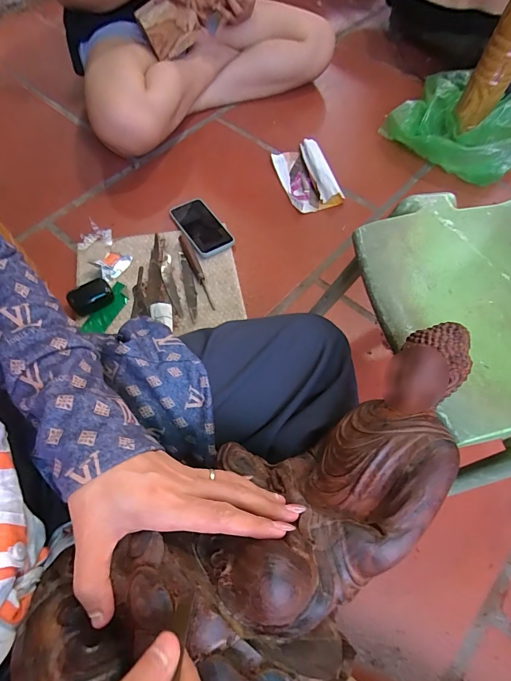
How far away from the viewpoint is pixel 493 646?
0.425m

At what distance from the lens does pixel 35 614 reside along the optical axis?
226 millimetres

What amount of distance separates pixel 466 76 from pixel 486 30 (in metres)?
0.134

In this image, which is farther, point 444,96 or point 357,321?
point 444,96

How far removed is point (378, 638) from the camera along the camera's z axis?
1.401 ft

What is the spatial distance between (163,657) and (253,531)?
0.268 ft

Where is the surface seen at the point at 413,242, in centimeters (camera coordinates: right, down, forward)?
(17.5, -10.7, 40.8)

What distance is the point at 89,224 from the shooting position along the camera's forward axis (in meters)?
0.748

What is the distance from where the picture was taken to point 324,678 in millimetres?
212

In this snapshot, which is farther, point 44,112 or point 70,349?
point 44,112

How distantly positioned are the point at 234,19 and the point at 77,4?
0.334m

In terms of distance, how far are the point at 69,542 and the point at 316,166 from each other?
2.795 feet

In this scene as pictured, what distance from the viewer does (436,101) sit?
864 millimetres

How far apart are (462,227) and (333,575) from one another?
0.394m

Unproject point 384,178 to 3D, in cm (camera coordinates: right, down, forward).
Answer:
(32.2, -39.9, 93.1)

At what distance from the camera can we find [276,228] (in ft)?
2.544

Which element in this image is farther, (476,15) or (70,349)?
(476,15)

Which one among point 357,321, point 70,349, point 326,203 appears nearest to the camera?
point 70,349

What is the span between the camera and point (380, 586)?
454mm

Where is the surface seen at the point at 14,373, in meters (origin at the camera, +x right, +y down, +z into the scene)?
(-0.176, 0.025, 0.256)

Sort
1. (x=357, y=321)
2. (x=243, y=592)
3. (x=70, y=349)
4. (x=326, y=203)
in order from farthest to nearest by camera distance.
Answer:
(x=326, y=203) > (x=357, y=321) > (x=70, y=349) > (x=243, y=592)

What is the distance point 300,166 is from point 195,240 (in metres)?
0.330

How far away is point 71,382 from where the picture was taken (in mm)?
259
